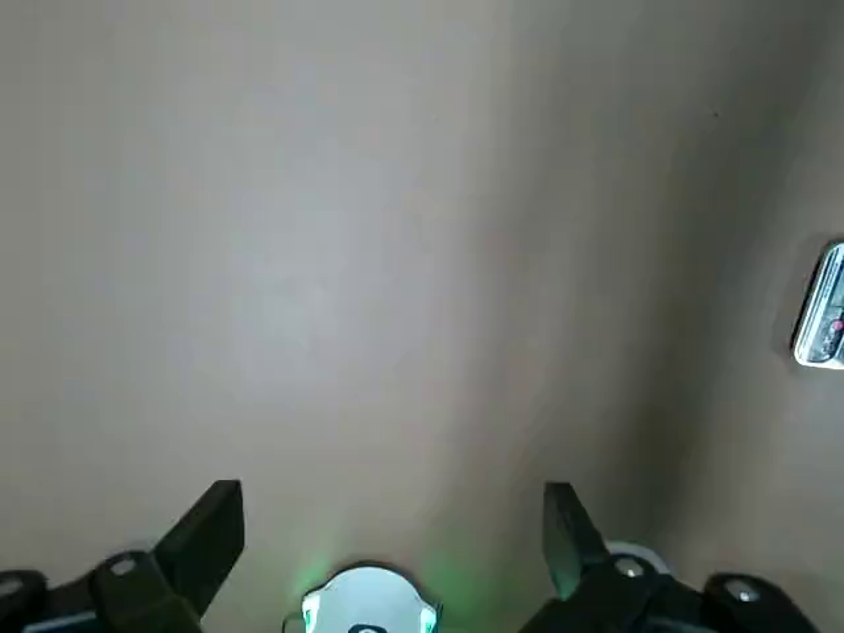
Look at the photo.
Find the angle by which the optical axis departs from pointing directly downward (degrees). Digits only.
16

